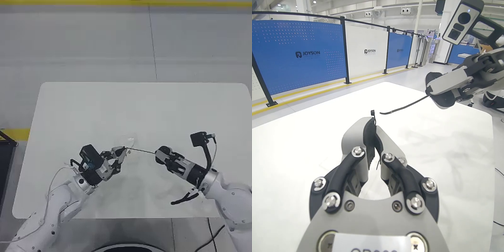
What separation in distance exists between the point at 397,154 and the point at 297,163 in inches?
9.89

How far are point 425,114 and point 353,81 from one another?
8.225 ft

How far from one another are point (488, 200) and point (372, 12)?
5.780 m

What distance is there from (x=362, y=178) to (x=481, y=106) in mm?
2395

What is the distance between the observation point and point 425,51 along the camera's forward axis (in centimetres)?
409.8

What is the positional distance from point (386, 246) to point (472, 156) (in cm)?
34.7

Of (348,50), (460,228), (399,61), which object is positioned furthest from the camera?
(399,61)

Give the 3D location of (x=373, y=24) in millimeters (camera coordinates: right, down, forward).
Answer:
(-97, -2221, 2405)

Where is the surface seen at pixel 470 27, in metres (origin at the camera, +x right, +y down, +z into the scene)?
(0.147, -0.158, 0.169)

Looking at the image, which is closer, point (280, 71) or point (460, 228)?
point (460, 228)

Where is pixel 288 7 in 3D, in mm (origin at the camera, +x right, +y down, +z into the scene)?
(-2092, -2765, 2272)

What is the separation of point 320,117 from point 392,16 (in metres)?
5.604

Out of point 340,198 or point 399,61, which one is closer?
point 340,198

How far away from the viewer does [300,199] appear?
0.185 meters

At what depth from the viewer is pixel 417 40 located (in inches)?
145.45

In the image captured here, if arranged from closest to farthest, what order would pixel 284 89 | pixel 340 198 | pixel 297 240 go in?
1. pixel 340 198
2. pixel 297 240
3. pixel 284 89

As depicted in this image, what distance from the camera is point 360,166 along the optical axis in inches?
3.38

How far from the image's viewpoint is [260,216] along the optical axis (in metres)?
0.156

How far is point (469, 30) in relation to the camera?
0.174 meters

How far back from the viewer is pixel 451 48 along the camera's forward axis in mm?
3564

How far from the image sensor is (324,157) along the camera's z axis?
26.0 cm

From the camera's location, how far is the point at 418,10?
3.622 m

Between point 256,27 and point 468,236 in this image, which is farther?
point 256,27
